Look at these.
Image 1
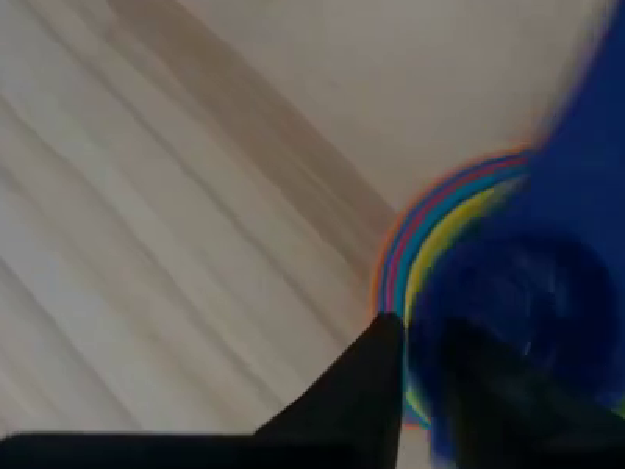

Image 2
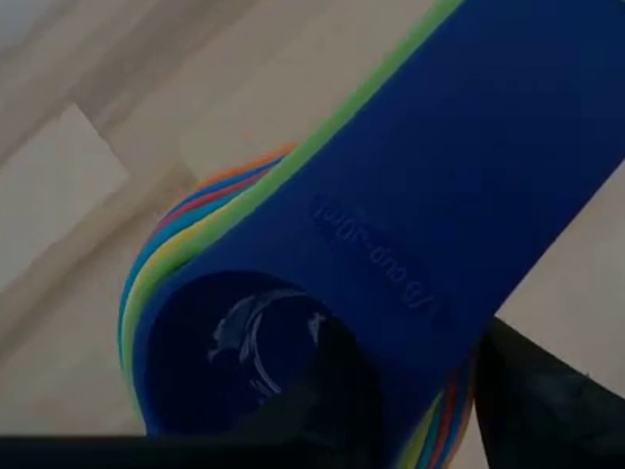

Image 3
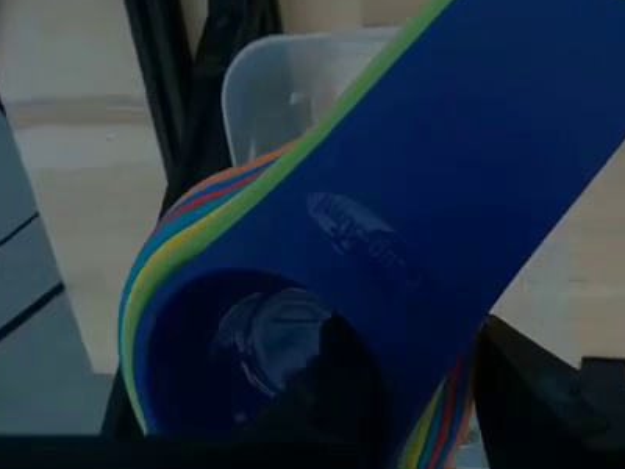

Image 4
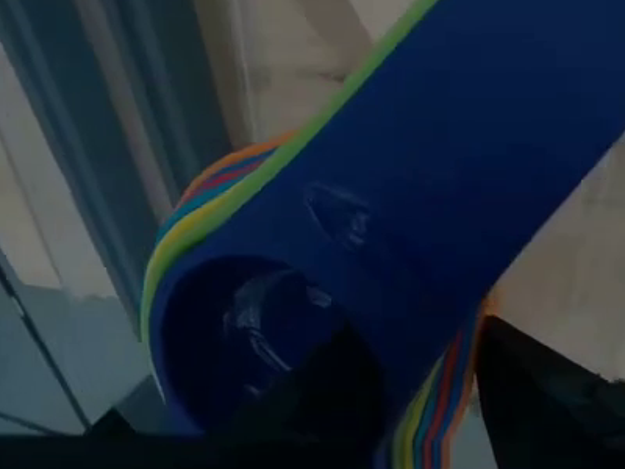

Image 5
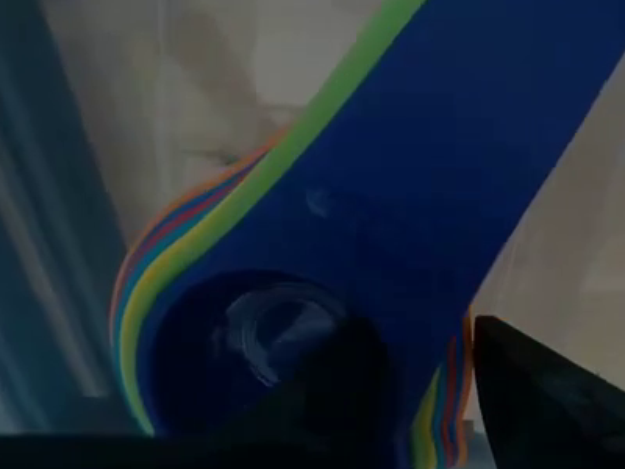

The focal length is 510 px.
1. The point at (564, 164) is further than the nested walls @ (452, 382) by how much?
47 millimeters
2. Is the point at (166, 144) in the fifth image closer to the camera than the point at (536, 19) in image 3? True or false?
false
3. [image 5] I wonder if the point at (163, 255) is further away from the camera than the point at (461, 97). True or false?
true
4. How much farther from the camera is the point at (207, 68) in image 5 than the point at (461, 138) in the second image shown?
89 millimeters
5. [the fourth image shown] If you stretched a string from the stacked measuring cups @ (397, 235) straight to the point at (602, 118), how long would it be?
36 millimeters
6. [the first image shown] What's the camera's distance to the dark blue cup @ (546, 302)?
114 millimeters
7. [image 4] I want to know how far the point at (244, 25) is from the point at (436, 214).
124 millimeters
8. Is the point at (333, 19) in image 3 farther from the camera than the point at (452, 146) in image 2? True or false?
true
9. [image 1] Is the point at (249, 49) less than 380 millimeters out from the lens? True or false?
true
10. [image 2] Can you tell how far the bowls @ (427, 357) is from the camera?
83 millimeters
